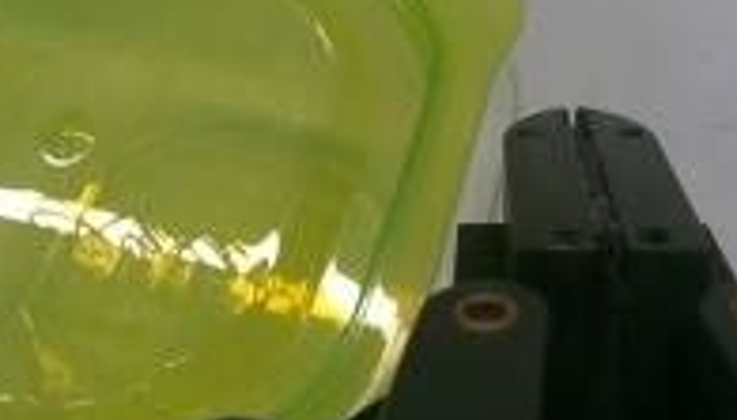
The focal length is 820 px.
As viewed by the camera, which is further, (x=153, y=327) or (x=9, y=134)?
(x=9, y=134)

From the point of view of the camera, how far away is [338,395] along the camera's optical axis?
133mm

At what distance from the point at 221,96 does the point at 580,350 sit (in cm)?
11.7

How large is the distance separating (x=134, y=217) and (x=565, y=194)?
0.345 feet

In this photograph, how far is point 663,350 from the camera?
7.7 centimetres

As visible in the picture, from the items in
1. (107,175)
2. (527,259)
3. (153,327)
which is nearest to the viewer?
(527,259)

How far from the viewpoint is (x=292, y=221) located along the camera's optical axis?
16.4 centimetres

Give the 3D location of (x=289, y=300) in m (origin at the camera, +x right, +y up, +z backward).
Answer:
(-0.013, -0.016, -0.153)

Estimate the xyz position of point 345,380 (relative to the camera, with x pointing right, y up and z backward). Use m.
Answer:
(-0.003, -0.026, -0.134)

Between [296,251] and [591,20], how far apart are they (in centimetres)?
8.3

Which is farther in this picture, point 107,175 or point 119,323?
point 107,175

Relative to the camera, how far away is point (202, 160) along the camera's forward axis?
0.17 metres

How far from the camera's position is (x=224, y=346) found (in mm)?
148

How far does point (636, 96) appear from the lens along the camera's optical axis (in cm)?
16.9

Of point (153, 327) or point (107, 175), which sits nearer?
point (153, 327)

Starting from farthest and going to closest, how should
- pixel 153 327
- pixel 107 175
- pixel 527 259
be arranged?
1. pixel 107 175
2. pixel 153 327
3. pixel 527 259

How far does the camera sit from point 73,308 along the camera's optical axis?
0.16 m

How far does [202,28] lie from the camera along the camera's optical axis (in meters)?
0.18

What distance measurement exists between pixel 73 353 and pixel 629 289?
0.349 feet

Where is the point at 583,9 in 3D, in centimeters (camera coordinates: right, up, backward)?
(4.9, 4.6, -18.0)

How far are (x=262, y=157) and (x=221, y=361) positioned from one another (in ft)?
0.15

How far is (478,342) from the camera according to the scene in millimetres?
69

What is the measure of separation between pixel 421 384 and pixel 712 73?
0.13 meters
